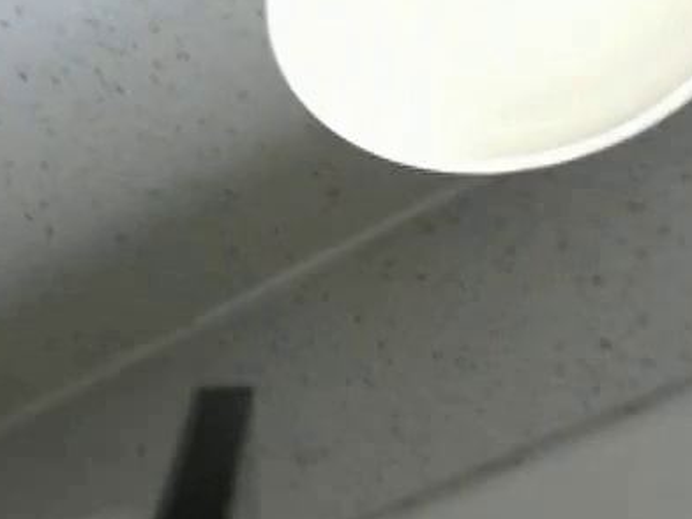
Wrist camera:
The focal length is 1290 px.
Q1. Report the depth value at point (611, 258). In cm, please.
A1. 37.6 cm

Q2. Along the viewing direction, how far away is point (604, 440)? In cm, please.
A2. 34.5 cm

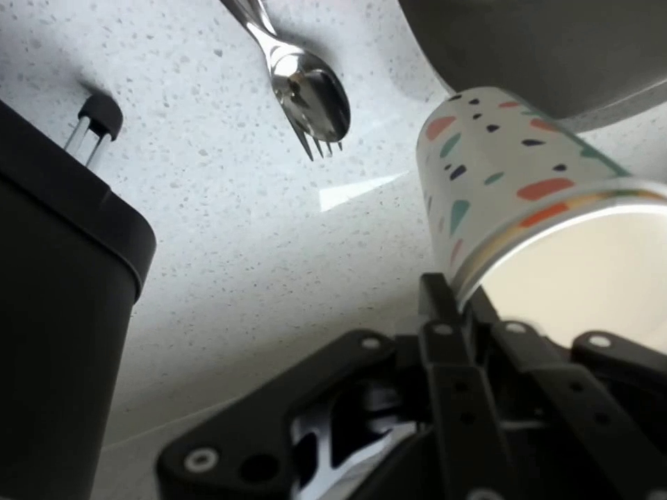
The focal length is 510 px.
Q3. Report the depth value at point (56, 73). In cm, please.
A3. 25.3 cm

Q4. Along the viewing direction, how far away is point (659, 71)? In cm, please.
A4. 30.3 cm

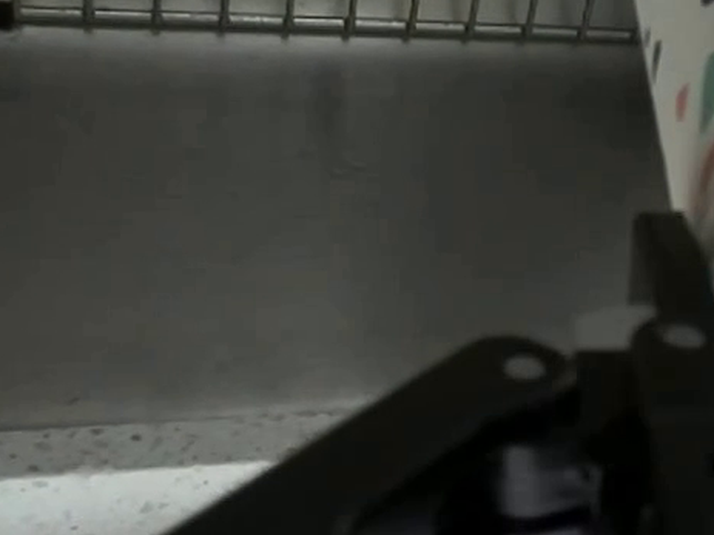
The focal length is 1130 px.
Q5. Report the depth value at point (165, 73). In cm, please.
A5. 47.5 cm

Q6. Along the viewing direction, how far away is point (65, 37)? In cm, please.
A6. 47.1 cm

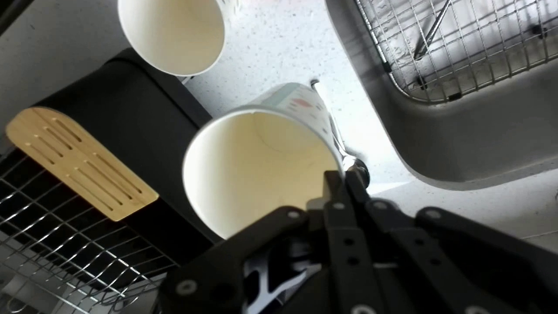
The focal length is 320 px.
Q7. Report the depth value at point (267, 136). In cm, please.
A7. 25.7 cm

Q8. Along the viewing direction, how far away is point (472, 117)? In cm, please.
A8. 55.7 cm

